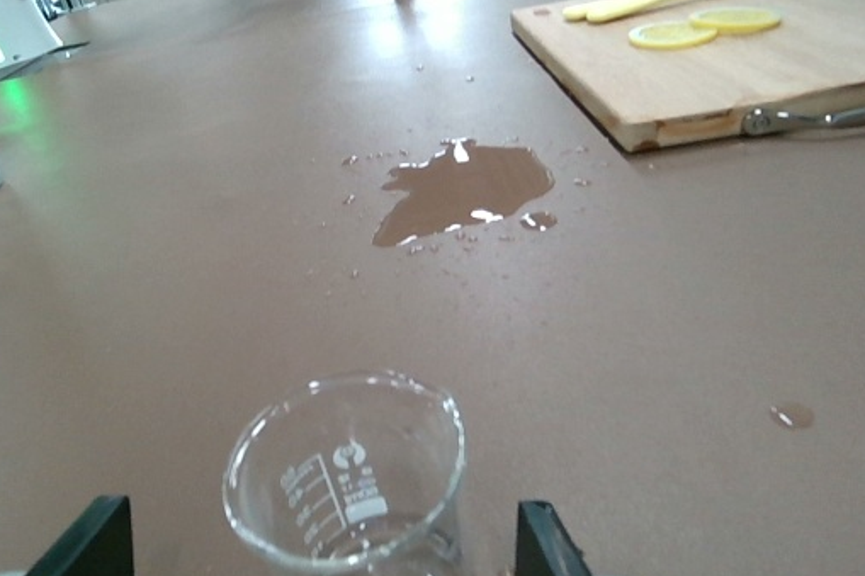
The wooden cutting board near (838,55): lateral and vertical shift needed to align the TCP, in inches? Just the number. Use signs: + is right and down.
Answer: 11.2, -6.4
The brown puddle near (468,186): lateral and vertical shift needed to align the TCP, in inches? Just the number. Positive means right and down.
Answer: 2.6, -3.3
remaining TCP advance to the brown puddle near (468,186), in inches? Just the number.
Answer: 8.2
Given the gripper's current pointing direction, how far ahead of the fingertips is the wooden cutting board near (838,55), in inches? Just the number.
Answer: 9.2
